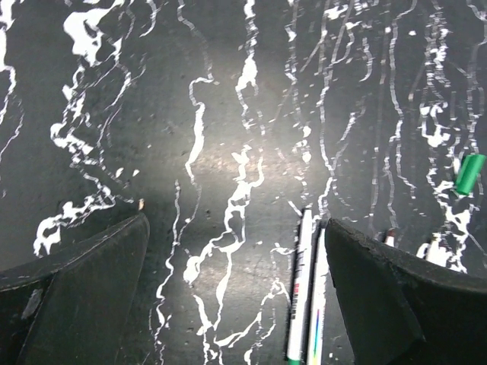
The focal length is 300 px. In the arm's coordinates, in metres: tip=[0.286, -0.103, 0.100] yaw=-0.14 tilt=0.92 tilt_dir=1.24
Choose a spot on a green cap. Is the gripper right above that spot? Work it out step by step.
Green cap: pixel (472, 163)
Where the gripper would land: (210, 211)
Error right in the image ≈ 0.252 m
Error up in the image ≈ 0.043 m
Image right, in the arm's axes = (cos(yaw), sin(yaw)) = (cos(-0.14), sin(-0.14)) = (0.990, -0.140)
Image up, in the arm's axes = (-sin(yaw), cos(yaw)) = (0.140, 0.990)
Move = error right · image right + error up · image up = 0.252 · (0.990, -0.140) + 0.043 · (0.140, 0.990) = (0.256, 0.007) m
New position = tip + move = (0.286, -0.103) + (0.256, 0.007) = (0.542, -0.096) m
Length of the move = √(0.256² + 0.007²) = 0.256 m
Lined up (within 0.02 m)? 0.256 ≥ 0.02, so no
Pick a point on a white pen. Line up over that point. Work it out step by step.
White pen: pixel (303, 260)
Where the gripper would land: (210, 211)
Error right in the image ≈ 0.078 m
Error up in the image ≈ -0.042 m
Image right, in the arm's axes = (cos(yaw), sin(yaw)) = (cos(-0.14), sin(-0.14)) = (0.990, -0.140)
Image up, in the arm's axes = (-sin(yaw), cos(yaw)) = (0.140, 0.990)
Move = error right · image right + error up · image up = 0.078 · (0.990, -0.140) + (-0.042) · (0.140, 0.990) = (0.071, -0.052) m
New position = tip + move = (0.286, -0.103) + (0.071, -0.052) = (0.357, -0.155) m
Length of the move = √(0.071² + (-0.052)²) = 0.088 m
Lined up already (within 0.02 m)? 0.088 ≥ 0.02, so no
